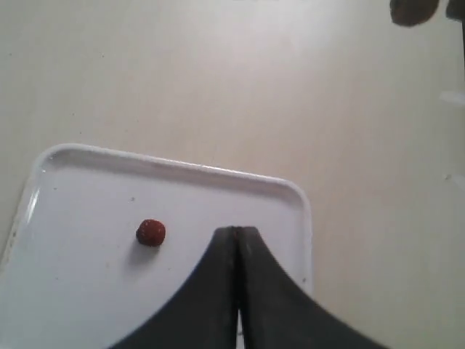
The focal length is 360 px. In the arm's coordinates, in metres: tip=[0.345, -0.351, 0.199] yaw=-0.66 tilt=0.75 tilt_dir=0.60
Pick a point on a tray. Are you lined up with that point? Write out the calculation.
Tray: pixel (80, 283)
Where the gripper would land if lowered straight down: (164, 274)
Error right in the image ≈ -0.068 m
Error up in the image ≈ -0.007 m
Image right, in the arm's axes = (cos(yaw), sin(yaw)) = (cos(-0.66), sin(-0.66)) = (0.790, -0.613)
Image up, in the arm's axes = (-sin(yaw), cos(yaw)) = (0.613, 0.790)
Move = error right * image right + error up * image up = -0.068 * (0.790, -0.613) + (-0.007) * (0.613, 0.790) = (-0.058, 0.036) m
Target = tip + move = (0.345, -0.351) + (-0.058, 0.036) = (0.287, -0.315) m
Length of the move = sqrt((-0.058)^2 + 0.036^2) = 0.068 m
Lined up (within 0.02 m)? 0.068 >= 0.02, so no
